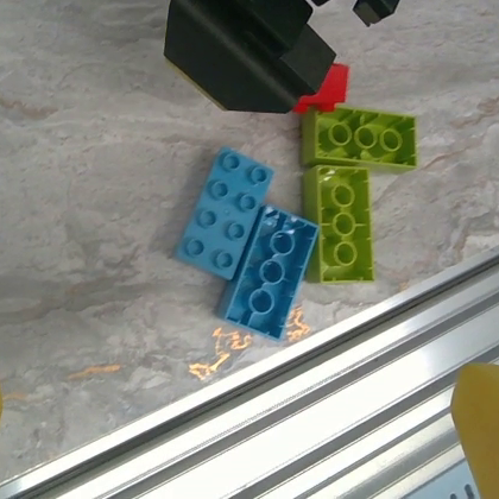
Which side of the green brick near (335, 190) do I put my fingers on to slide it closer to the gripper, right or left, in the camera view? right
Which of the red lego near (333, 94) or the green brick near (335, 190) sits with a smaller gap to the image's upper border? the red lego
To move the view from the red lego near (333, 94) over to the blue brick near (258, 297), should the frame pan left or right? left
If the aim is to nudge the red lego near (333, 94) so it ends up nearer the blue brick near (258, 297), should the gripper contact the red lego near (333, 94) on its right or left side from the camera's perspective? right
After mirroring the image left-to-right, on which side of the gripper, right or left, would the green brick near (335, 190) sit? left
